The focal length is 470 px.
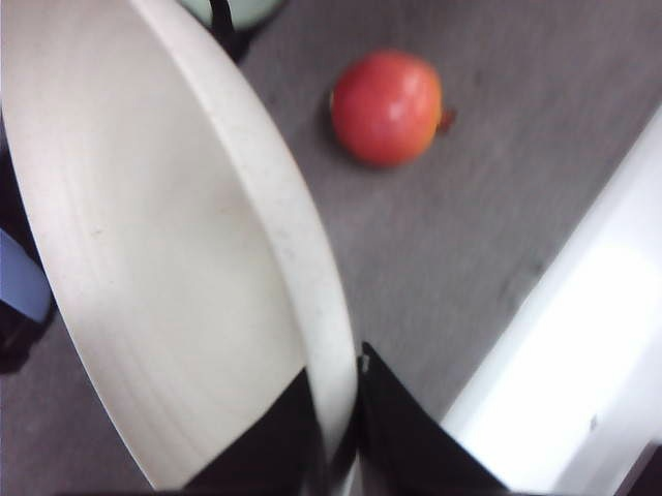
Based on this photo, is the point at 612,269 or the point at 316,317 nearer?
the point at 316,317

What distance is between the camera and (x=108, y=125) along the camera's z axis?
6.27 inches

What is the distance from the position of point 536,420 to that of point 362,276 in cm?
16.2

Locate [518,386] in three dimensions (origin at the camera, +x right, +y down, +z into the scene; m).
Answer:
(0.127, 0.102, 0.344)

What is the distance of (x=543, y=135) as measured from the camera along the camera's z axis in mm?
373

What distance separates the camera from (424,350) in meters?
0.352

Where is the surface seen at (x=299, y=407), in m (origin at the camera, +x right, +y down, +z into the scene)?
(-0.009, 0.031, 0.092)

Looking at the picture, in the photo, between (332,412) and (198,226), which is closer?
(332,412)

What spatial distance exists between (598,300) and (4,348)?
0.445 metres

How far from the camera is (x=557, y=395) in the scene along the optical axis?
341mm

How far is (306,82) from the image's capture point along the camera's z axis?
0.395 metres

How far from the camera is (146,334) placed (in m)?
0.201

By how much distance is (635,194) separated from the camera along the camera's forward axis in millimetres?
360

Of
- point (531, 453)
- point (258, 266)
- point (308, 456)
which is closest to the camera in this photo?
point (308, 456)

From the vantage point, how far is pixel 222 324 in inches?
6.35

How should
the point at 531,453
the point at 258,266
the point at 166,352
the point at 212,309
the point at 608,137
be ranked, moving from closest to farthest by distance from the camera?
the point at 258,266
the point at 212,309
the point at 166,352
the point at 531,453
the point at 608,137

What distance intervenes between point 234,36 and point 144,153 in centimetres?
26.5

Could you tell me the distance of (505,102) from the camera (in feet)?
1.247

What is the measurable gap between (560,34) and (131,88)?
36.5 cm

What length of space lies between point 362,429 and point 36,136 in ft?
0.568

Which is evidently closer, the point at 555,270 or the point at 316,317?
the point at 316,317

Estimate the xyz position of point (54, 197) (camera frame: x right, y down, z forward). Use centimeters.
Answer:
(-12.5, -2.1, 20.4)

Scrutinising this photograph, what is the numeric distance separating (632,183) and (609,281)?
3.10 inches
